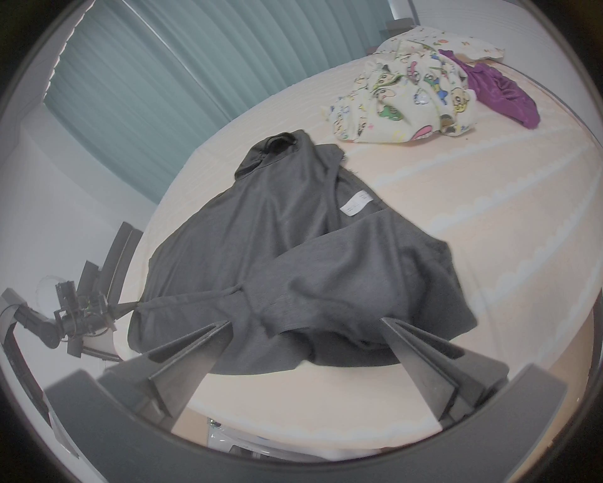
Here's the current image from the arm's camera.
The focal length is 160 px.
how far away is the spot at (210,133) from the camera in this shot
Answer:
129.7cm
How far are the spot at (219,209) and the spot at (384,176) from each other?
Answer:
28.6cm
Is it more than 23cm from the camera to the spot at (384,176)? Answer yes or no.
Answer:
no
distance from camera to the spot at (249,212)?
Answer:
23.8cm
